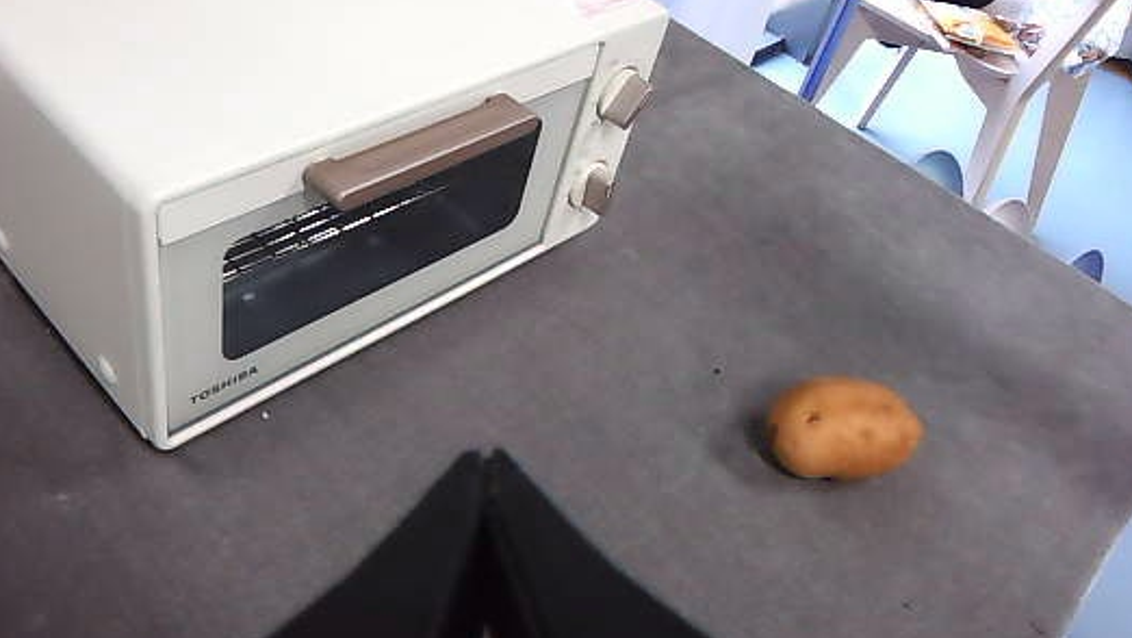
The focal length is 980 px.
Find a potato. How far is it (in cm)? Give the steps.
Pixel: (844, 428)
Edges: (766, 428), (922, 428)
Apparent size = 922 - 766 = 156 px
Actual size: about 9.3 cm
Depth = focal length * actual size / apparent size = 980 * 9.3 / 156 = 58.4 cm
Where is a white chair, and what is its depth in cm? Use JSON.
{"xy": [1002, 118], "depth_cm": 181.1}
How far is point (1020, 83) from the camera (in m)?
1.785
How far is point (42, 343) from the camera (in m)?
0.595
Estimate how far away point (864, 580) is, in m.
0.579
